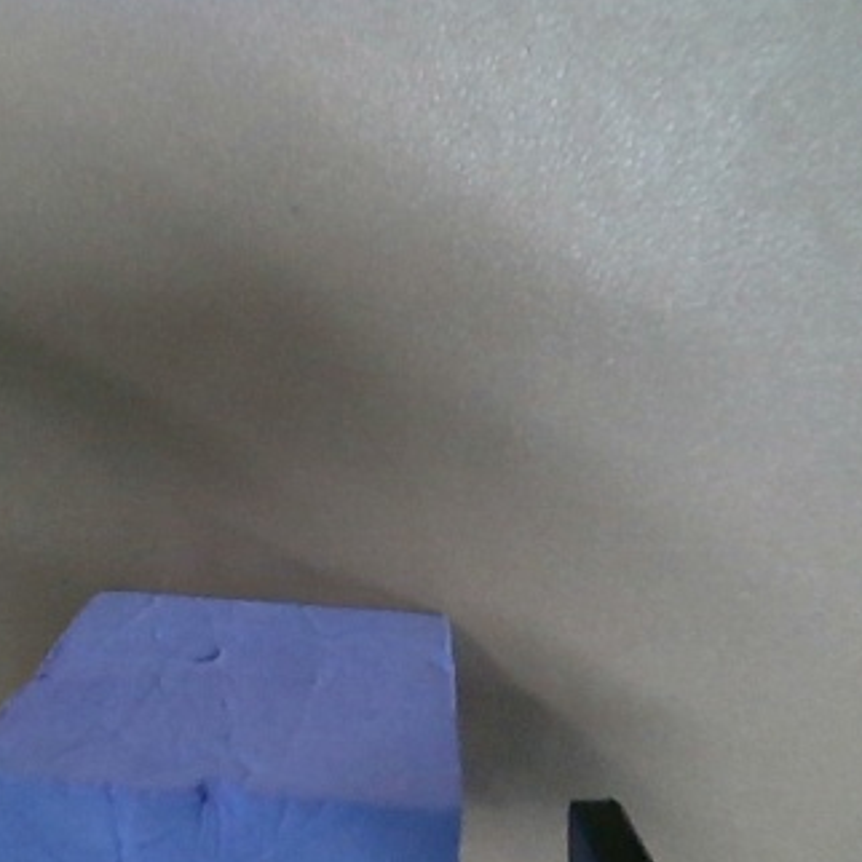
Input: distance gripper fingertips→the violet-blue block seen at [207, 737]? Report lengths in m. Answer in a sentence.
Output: The distance from the fingertips to the violet-blue block seen at [207, 737] is 0.043 meters.
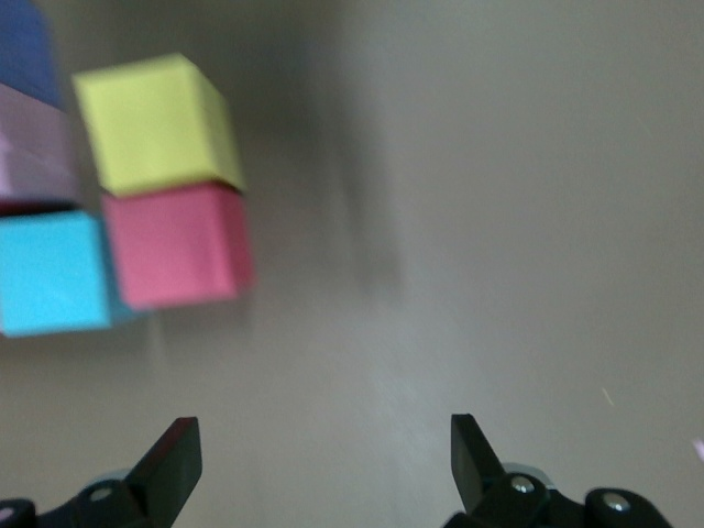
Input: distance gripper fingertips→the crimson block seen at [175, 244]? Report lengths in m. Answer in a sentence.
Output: The distance from the fingertips to the crimson block seen at [175, 244] is 0.138 meters.
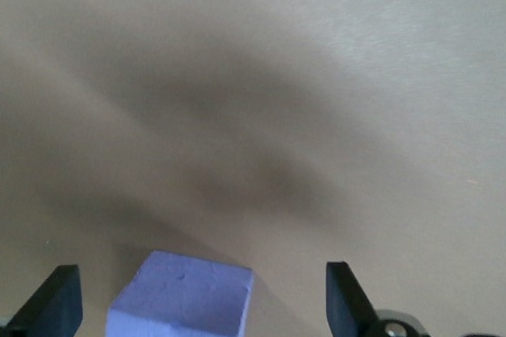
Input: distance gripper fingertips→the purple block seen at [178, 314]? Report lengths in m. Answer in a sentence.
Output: The distance from the fingertips to the purple block seen at [178, 314] is 0.039 meters.
